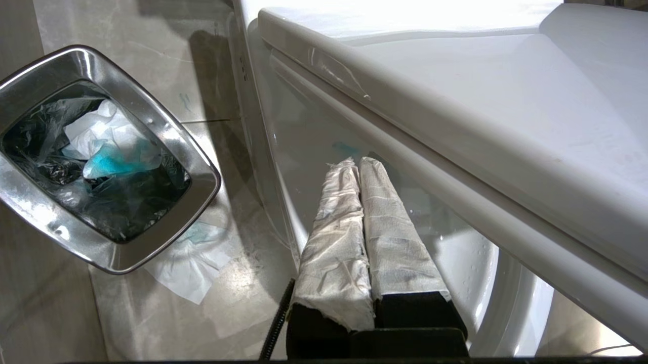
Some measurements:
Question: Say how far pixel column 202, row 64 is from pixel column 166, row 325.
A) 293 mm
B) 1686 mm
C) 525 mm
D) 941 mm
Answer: C

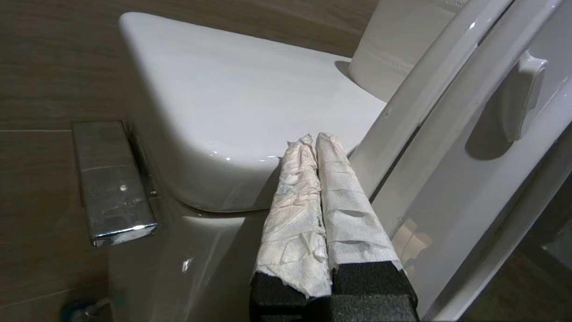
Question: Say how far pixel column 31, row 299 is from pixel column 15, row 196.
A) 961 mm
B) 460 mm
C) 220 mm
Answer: C

